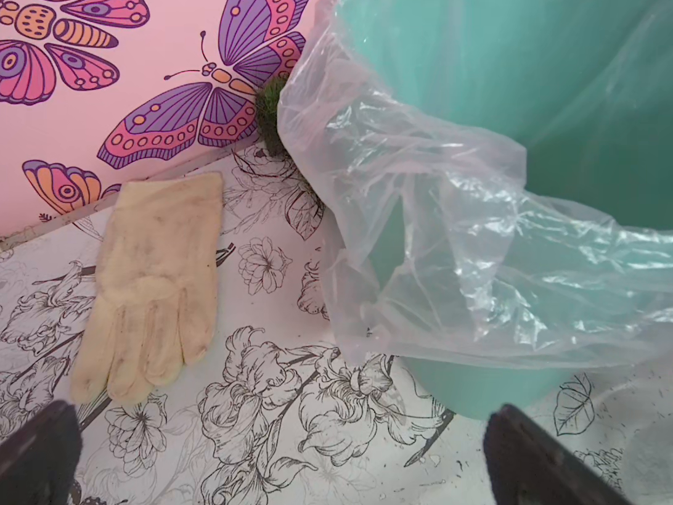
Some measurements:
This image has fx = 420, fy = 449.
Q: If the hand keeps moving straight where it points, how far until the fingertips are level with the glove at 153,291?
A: Around 277 mm
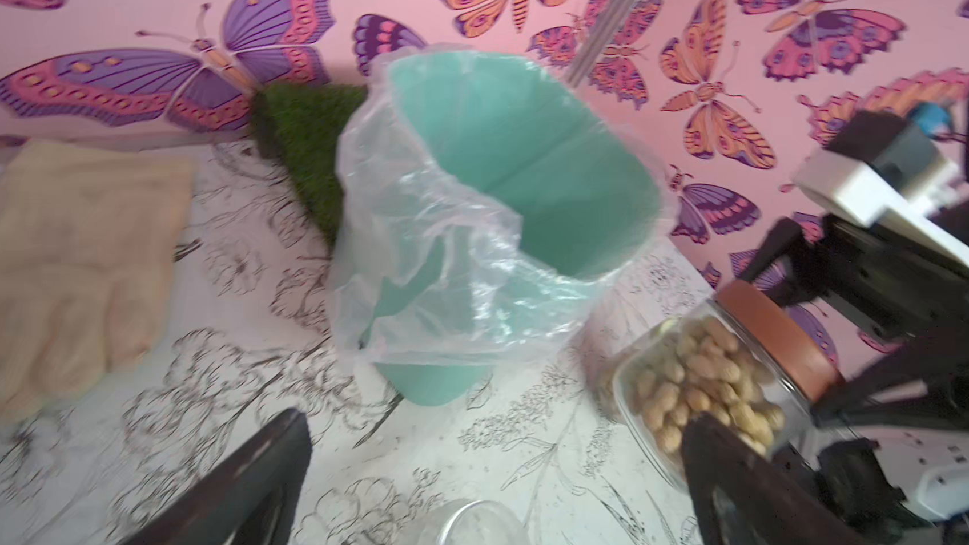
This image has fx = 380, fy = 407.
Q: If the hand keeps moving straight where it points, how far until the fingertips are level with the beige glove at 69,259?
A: Around 216 mm
